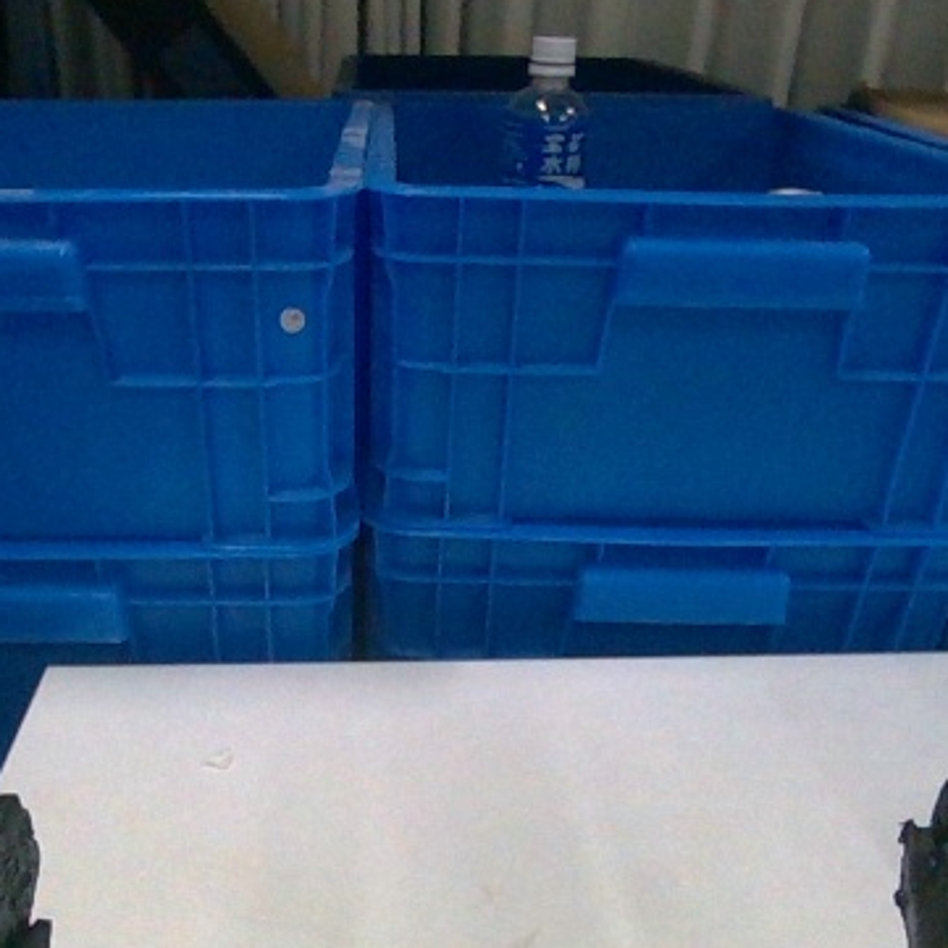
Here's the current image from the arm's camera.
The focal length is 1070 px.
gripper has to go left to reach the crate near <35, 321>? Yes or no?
yes
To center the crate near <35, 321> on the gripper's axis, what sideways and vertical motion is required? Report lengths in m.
left: 0.148 meters and down: 0.052 meters
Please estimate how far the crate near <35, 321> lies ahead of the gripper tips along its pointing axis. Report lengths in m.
0.356 meters
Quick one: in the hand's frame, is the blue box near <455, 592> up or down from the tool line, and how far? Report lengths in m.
down: 0.198 meters
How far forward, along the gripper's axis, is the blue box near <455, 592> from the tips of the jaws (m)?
0.386 meters
